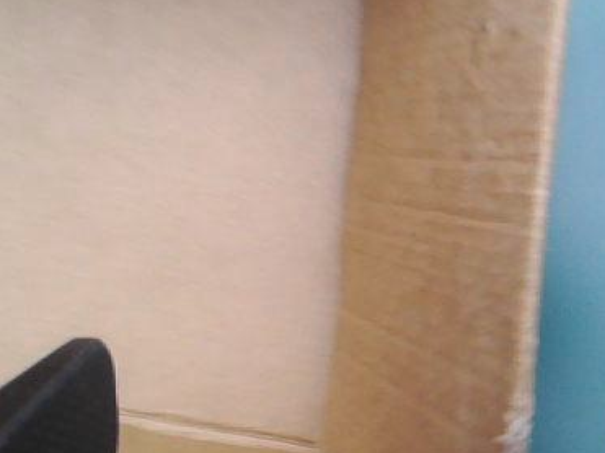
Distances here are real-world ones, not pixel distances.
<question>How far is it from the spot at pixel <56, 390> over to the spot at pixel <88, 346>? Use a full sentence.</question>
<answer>Taking depth into account, the spot at pixel <56, 390> and the spot at pixel <88, 346> are 0.6 in apart.</answer>
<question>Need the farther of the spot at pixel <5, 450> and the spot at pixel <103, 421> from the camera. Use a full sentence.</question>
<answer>Ranking the spot at pixel <5, 450> and the spot at pixel <103, 421> by depth, the farther comes out as the spot at pixel <103, 421>.</answer>
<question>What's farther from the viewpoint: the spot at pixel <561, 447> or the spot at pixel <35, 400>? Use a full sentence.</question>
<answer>Out of the spot at pixel <561, 447> and the spot at pixel <35, 400>, the one further from the camera is the spot at pixel <561, 447>.</answer>
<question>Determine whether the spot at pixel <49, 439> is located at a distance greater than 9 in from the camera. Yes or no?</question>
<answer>no</answer>
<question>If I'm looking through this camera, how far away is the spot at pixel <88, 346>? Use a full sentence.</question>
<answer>The photo places the spot at pixel <88, 346> at a depth of 4.6 in.</answer>
